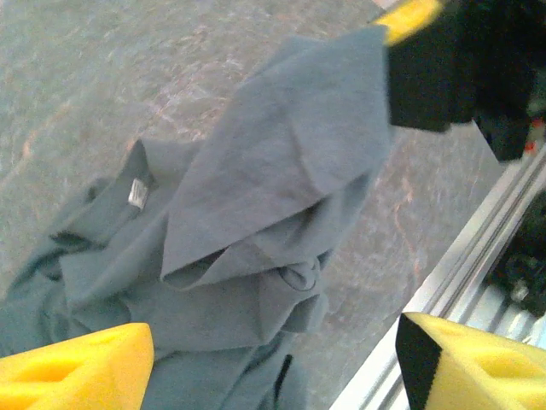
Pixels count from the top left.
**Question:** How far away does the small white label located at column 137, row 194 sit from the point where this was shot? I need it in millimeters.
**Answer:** 297mm

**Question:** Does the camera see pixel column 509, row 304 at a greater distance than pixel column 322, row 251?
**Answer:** Yep

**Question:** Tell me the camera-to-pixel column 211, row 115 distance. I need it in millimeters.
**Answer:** 450mm

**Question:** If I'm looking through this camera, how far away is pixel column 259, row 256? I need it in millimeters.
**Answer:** 184mm

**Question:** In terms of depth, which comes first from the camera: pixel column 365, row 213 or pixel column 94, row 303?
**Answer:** Pixel column 94, row 303

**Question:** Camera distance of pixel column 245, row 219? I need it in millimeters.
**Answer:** 179mm

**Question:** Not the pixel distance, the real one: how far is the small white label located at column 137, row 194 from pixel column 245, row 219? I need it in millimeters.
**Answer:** 158mm

